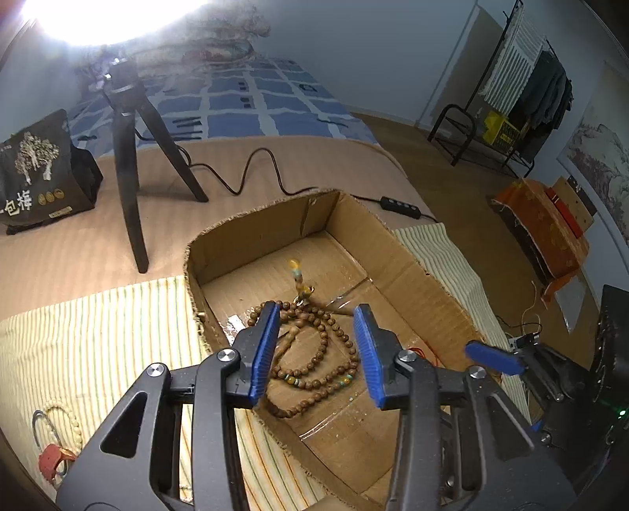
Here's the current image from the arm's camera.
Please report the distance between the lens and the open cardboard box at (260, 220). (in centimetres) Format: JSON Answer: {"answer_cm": 20.4}
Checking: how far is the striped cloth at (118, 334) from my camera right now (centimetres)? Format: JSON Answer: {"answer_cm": 15.5}
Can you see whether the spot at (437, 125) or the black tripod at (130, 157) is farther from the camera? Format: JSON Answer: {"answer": "spot at (437, 125)"}
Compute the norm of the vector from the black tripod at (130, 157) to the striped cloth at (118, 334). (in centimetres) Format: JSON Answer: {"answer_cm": 15.8}
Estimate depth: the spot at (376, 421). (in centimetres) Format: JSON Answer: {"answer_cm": 16.4}
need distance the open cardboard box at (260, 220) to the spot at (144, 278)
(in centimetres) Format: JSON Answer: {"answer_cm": 13.9}
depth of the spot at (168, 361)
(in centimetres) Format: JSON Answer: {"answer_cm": 16.0}
